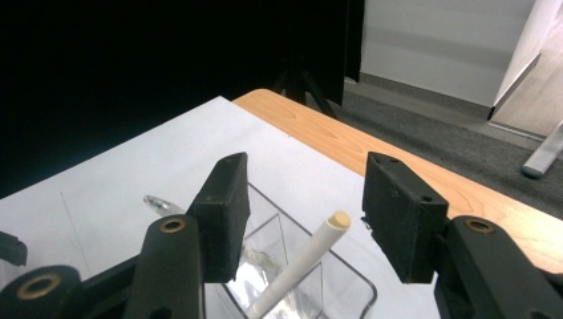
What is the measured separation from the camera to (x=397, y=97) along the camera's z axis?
164.4 centimetres

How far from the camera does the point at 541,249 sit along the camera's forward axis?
0.279 m

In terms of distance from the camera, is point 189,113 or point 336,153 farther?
point 189,113

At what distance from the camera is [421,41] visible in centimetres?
143.8

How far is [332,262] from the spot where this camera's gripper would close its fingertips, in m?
0.089

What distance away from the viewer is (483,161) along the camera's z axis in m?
1.202

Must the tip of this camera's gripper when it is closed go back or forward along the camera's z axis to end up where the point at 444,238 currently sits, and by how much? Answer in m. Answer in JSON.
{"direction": "back", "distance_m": 0.042}

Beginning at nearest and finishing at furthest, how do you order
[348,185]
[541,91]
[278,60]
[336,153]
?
[348,185] → [336,153] → [278,60] → [541,91]

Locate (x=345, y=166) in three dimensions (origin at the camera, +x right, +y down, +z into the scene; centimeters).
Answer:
(9.1, 0.9, 40.0)

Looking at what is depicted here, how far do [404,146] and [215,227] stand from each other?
54.58 inches

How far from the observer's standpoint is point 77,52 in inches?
27.27

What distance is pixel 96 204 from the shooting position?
372 millimetres

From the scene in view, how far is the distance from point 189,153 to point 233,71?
2.466 feet

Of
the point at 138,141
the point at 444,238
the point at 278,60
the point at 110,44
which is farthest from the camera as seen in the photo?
the point at 278,60

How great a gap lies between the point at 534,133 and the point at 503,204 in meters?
1.301

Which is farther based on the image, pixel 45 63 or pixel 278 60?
pixel 278 60

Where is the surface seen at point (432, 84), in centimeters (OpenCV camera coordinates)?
(80.2, -39.9, 151.3)

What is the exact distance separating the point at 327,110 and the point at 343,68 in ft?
0.713

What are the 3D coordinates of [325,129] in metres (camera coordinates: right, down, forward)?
(0.074, -0.049, 0.470)

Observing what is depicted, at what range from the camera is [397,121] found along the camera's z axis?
1478 mm

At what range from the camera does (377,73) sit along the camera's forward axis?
1.719m

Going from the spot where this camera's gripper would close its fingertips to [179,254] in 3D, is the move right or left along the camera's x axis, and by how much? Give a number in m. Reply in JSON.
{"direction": "left", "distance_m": 0.029}

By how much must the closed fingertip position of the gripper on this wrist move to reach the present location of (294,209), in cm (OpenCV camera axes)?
(0.7, 4.8, 21.7)

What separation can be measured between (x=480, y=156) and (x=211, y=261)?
1445 mm

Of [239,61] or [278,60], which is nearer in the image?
[239,61]

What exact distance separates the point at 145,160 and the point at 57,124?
46.8 cm

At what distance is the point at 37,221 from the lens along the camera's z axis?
359 millimetres
